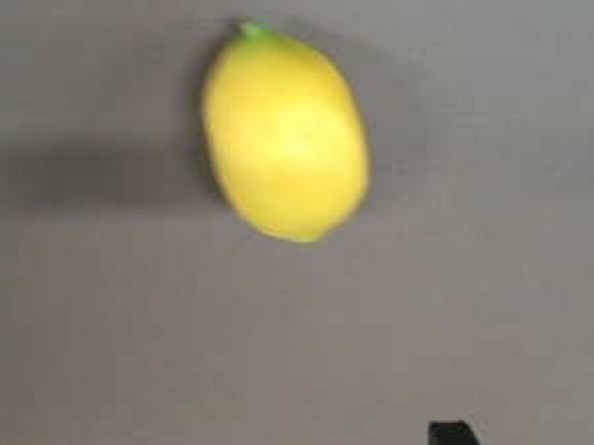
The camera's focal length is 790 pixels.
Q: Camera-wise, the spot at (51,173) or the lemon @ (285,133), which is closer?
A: The lemon @ (285,133).
